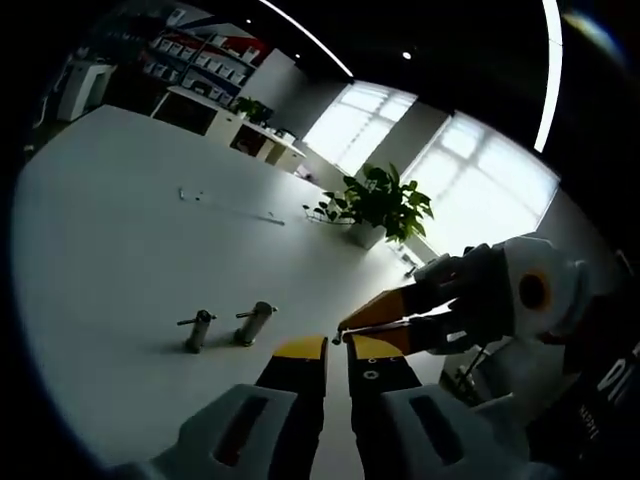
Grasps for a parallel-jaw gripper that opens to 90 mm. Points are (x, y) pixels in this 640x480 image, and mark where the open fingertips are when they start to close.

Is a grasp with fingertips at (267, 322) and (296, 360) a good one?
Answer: No

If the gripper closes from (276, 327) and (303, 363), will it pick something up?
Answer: No

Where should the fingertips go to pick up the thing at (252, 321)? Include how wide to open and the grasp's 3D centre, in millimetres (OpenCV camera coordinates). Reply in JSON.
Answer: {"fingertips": [[230, 306], [275, 341]], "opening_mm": 63, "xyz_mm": [-89, 89, 210]}

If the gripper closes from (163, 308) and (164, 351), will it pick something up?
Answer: No

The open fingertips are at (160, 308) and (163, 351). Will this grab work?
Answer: No

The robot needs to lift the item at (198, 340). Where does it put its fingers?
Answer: [[193, 312], [200, 353]]

